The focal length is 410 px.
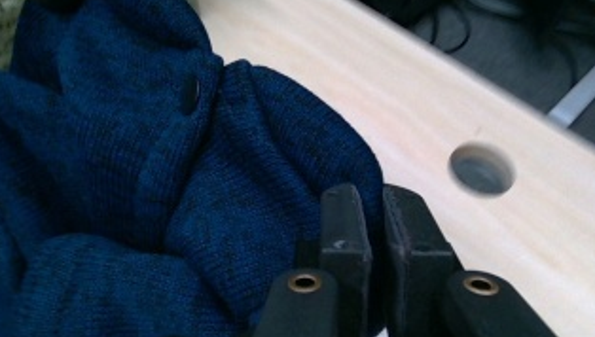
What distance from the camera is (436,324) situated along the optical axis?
70 mm

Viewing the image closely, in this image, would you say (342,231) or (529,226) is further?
(529,226)

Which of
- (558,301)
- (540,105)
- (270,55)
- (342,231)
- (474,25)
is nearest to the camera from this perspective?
(342,231)

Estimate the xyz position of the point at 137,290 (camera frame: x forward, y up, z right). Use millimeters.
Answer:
(103, -30, -39)

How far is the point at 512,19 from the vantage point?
1.65m

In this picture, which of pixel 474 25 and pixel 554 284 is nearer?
pixel 554 284

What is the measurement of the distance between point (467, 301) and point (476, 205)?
25.5cm

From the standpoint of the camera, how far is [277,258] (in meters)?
0.10

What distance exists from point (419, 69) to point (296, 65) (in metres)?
0.11

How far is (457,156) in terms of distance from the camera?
323 millimetres

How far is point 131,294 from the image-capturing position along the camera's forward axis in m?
0.10

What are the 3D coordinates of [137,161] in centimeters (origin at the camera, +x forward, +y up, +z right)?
(12.1, 0.2, -4.5)

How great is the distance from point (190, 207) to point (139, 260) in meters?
0.02

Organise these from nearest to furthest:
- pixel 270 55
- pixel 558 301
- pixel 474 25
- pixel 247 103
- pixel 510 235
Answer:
1. pixel 247 103
2. pixel 558 301
3. pixel 510 235
4. pixel 270 55
5. pixel 474 25

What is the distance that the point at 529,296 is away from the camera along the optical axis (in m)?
0.25

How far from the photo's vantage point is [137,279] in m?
0.11

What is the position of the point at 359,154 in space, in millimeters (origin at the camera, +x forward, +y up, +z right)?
(100, 3, 15)

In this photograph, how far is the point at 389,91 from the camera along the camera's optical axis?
1.184ft

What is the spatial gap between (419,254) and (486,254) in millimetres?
228

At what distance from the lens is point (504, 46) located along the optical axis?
5.100ft

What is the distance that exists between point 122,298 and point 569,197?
0.32 meters

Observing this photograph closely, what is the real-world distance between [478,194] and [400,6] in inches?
53.79

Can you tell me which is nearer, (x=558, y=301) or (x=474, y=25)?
(x=558, y=301)
